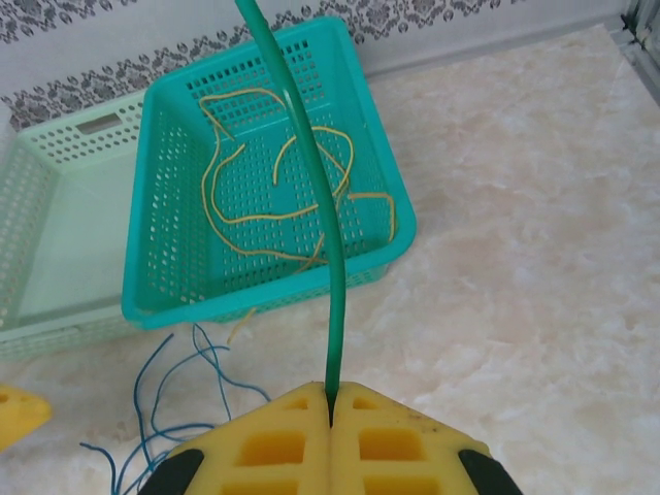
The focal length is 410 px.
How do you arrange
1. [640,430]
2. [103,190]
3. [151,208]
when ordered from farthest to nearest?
1. [103,190]
2. [151,208]
3. [640,430]

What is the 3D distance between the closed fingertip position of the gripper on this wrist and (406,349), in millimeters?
296

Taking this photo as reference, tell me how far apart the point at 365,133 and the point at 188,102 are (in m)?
0.266

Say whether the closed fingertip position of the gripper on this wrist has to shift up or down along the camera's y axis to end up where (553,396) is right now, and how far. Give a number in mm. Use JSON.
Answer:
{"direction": "down", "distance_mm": 82}

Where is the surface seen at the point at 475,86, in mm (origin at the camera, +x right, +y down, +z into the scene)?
(186, -211, 514)

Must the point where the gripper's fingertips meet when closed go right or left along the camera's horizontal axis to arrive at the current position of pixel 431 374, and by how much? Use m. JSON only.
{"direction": "right", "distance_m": 0.089}

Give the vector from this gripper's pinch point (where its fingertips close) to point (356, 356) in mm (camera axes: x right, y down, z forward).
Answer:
(24, 64, 291)

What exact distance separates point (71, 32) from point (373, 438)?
65.8cm

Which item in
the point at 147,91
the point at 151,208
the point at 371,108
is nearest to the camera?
the point at 371,108

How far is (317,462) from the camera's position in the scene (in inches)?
2.40

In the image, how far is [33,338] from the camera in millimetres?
409

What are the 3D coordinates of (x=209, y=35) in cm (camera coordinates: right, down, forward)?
(-16.1, -29.0, 54.0)

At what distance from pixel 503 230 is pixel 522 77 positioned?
0.226 meters

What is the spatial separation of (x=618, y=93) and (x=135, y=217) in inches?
21.31

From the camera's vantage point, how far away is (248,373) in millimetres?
404

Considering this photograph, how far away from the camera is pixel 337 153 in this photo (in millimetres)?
509

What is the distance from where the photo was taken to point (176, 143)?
0.508m

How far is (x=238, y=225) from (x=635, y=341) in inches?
16.21

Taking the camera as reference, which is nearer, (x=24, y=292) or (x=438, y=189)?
(x=438, y=189)

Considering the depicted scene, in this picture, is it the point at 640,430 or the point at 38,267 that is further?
the point at 38,267

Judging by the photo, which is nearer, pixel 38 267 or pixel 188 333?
pixel 188 333

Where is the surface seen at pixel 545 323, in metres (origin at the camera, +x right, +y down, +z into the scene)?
(0.190, 0.063, 0.356)

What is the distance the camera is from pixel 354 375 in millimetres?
376

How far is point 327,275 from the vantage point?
1.028ft

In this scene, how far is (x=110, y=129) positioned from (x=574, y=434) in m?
0.663

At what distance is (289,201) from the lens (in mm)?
492

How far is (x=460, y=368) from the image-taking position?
35.6 centimetres
